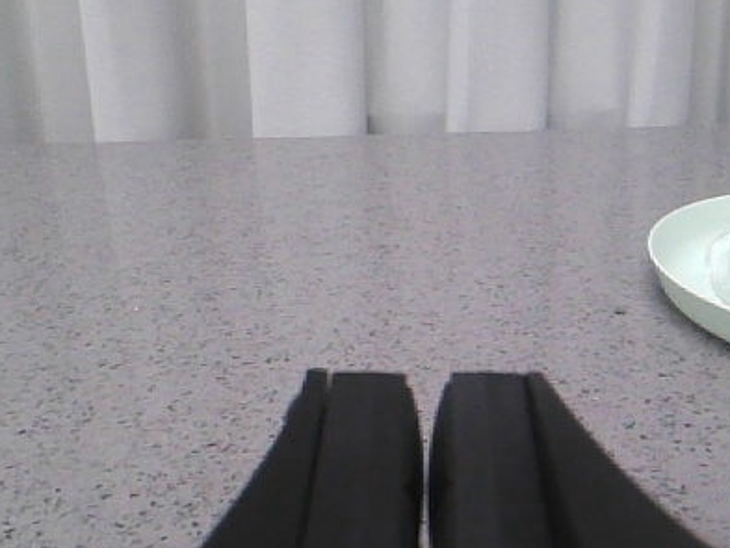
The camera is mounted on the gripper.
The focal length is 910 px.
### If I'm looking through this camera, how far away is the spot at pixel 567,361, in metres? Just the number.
0.350

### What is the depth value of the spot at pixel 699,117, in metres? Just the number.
0.729

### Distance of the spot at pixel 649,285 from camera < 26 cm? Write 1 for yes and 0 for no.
0

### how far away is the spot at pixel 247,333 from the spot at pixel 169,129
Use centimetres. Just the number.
39.8

